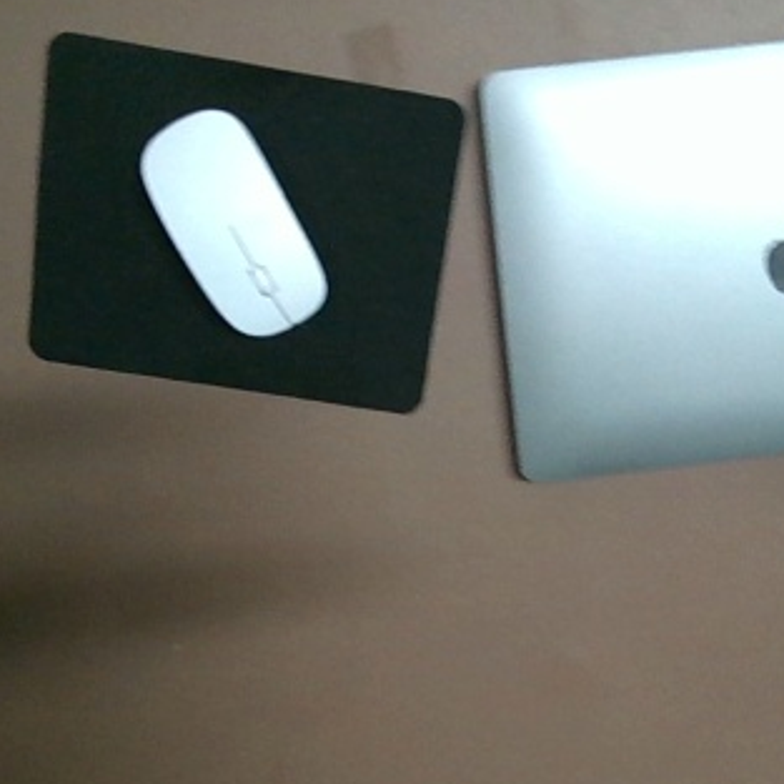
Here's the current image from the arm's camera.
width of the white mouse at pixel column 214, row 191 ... 6cm
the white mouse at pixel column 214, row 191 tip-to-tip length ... 11cm
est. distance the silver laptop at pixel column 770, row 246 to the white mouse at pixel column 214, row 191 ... 28cm
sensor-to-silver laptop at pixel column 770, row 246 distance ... 50cm
